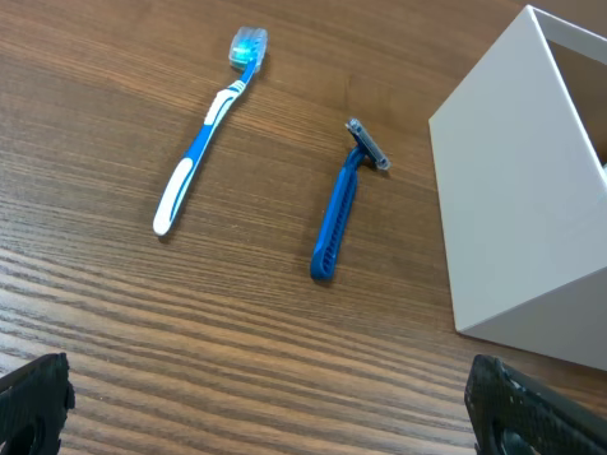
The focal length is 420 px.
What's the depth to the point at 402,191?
29.5 centimeters
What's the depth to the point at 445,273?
26.9 centimeters
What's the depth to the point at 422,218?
28.8 centimeters
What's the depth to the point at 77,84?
24.0 centimeters
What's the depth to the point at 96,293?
18.4 centimeters
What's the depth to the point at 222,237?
22.3 centimeters
